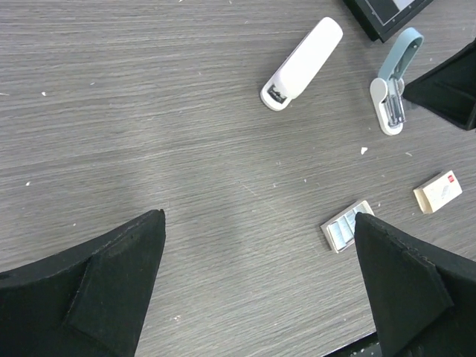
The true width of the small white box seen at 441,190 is 3.3 centimetres.
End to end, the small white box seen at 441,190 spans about 5.7 centimetres.
